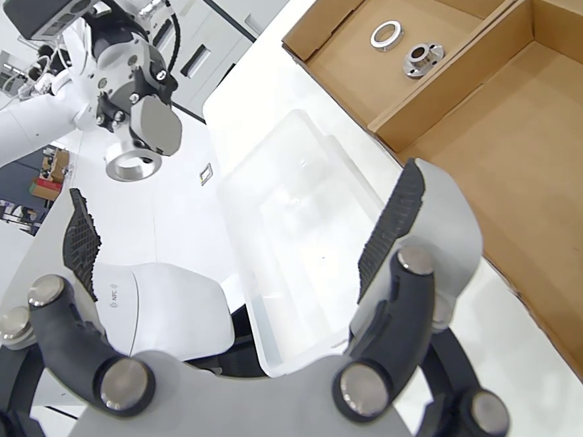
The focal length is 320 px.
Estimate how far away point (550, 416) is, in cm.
22.9
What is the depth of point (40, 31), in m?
0.234
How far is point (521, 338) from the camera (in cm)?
26.4
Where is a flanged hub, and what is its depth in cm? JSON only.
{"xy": [422, 58], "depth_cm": 42.6}
